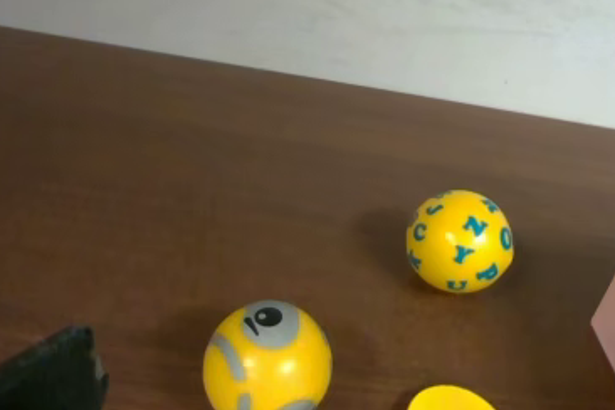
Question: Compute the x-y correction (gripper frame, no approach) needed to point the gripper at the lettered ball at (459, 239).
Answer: right 5.4 cm, down 11.0 cm

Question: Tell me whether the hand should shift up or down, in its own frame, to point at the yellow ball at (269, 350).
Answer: down

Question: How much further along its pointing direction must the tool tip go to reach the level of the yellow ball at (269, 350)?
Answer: 9.8 cm

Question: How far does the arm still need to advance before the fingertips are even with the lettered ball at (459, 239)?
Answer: 19.5 cm

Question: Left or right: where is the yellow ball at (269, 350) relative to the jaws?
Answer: left

